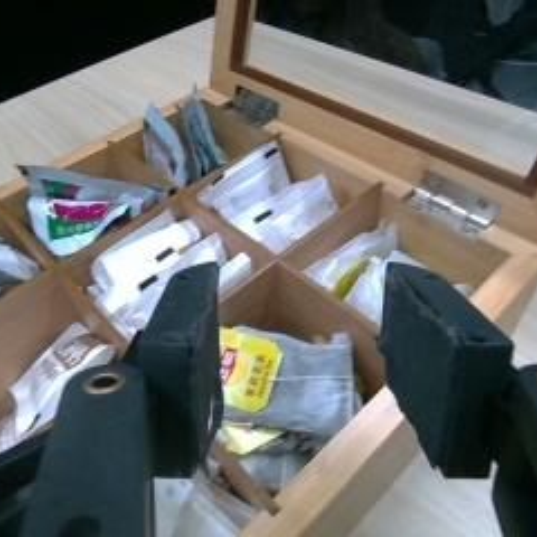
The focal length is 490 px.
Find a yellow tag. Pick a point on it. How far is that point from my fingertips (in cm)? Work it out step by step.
Where the fingertips would meet: at (297, 296), depth ≈ 11.2 cm
Yellow tag: at (251, 354), depth ≈ 18.7 cm
Ahead = object depth - fingertip depth = 18.7 - 11.2 = 7.5 cm
Right of the fingertips ≈ -1.1 cm
Down from the fingertips ≈ 2.7 cm
Straight-line distance = √(ahead² + right² + down²) = √(7.5² + (-1.1)² + 2.7²) = 8.0 cm
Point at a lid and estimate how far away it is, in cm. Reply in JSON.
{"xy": [403, 119], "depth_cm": 24.0}
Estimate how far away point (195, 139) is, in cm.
27.2
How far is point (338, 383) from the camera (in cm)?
18.1
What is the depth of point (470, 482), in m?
0.21
